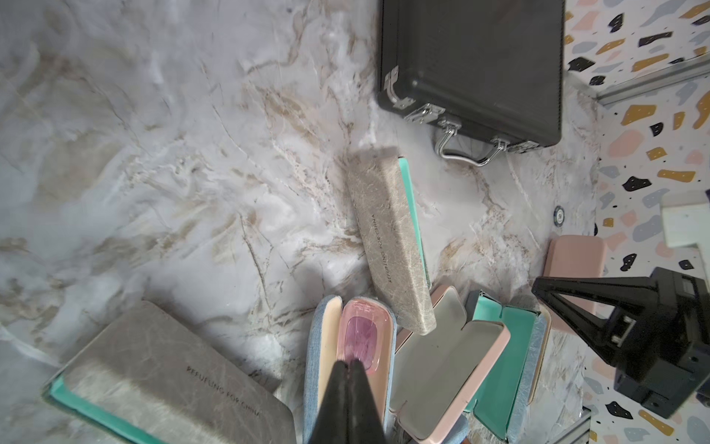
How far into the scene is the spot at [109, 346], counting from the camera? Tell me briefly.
The depth at the spot at [109, 346] is 0.130 metres.
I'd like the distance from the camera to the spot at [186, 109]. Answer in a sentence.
Looking through the camera, the spot at [186, 109] is about 0.206 metres away.
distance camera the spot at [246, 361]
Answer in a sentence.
The estimated depth of the spot at [246, 361] from the camera is 0.229 metres.
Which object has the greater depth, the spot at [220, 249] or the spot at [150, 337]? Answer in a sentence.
Measured from the camera, the farther of the spot at [220, 249] and the spot at [150, 337] is the spot at [220, 249].
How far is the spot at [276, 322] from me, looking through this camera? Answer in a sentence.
Along the camera's viewing axis, the spot at [276, 322] is 0.243 metres out.
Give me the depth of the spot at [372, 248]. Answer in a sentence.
Along the camera's viewing axis, the spot at [372, 248] is 0.260 metres out.
